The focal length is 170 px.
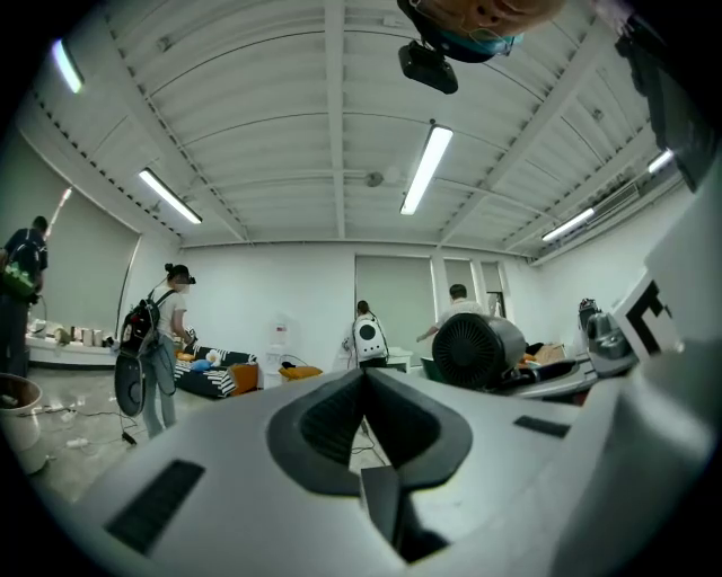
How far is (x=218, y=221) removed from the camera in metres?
2.405

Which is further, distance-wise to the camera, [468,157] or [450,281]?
[450,281]

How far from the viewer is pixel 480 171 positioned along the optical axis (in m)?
1.573

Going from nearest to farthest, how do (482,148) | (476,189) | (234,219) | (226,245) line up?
(482,148) → (476,189) → (234,219) → (226,245)

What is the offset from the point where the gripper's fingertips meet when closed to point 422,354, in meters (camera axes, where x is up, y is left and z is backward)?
(-1.111, -1.053, -2.616)

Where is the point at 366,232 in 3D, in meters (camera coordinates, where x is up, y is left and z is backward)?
(0.968, -0.091, -2.929)

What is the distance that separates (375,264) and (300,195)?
1.703m

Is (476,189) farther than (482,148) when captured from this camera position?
Yes

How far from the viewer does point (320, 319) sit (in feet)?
8.717

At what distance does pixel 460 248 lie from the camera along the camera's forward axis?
10.713 ft

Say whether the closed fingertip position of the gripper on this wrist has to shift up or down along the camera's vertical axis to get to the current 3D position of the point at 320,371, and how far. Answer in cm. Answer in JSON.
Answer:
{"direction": "down", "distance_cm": 113.8}

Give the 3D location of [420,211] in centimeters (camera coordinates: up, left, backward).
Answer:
(117.2, -91.2, -241.2)

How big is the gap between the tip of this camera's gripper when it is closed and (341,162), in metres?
1.881

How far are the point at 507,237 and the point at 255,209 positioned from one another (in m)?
4.793

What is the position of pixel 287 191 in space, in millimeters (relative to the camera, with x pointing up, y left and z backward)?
(1280, 978, -1978)

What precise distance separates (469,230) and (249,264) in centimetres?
415.4

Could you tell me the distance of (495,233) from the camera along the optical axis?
282.4 centimetres

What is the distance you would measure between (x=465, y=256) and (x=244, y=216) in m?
4.255

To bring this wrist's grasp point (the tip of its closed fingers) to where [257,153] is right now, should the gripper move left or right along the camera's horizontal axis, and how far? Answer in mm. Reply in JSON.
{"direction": "left", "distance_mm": 1120}

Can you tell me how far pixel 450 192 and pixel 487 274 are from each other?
2312 mm

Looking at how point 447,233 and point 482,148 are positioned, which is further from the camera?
point 447,233

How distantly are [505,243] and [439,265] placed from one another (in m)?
1.758

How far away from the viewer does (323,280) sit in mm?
2845

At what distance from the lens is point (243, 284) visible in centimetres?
268.7

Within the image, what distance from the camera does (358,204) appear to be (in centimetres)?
231.2

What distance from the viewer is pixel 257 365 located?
235.3 centimetres

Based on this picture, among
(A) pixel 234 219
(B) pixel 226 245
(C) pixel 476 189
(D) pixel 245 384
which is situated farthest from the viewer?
(B) pixel 226 245
